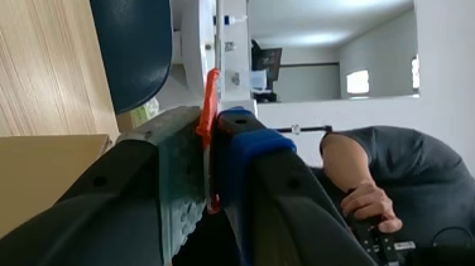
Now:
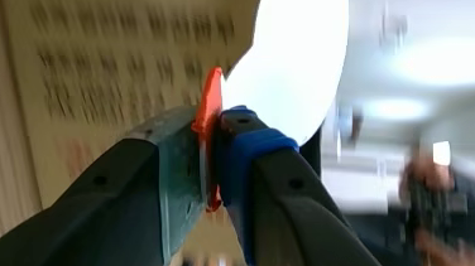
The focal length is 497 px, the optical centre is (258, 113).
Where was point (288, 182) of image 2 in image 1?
on the gripper
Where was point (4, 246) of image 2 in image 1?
on the gripper
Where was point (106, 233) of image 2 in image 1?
on the gripper
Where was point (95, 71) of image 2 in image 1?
out of view
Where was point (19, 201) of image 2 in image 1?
out of view
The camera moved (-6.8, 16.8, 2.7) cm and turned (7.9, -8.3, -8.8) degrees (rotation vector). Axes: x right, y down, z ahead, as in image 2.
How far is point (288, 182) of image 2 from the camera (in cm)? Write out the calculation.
Match in image 1: it moves with the camera, so can't triangulate
Depth by eye ≈ 8.4 cm
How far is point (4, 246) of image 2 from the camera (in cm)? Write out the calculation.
Match in image 1: it moves with the camera, so can't triangulate
Depth by eye ≈ 6.4 cm
